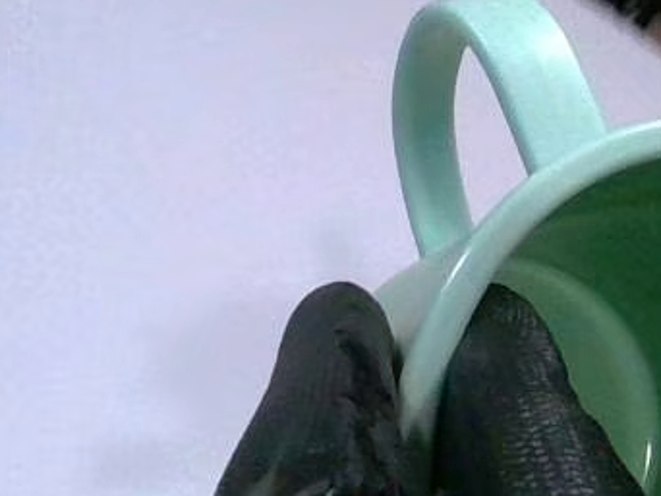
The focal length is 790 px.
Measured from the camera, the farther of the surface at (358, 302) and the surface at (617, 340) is the surface at (617, 340).
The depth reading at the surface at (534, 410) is 6.5 cm.
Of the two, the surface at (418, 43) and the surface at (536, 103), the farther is the surface at (418, 43).
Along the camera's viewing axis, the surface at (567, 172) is 7.8 cm out.
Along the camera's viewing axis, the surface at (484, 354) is 7.2 cm out.
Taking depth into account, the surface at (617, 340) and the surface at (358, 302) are 8.1 cm apart.
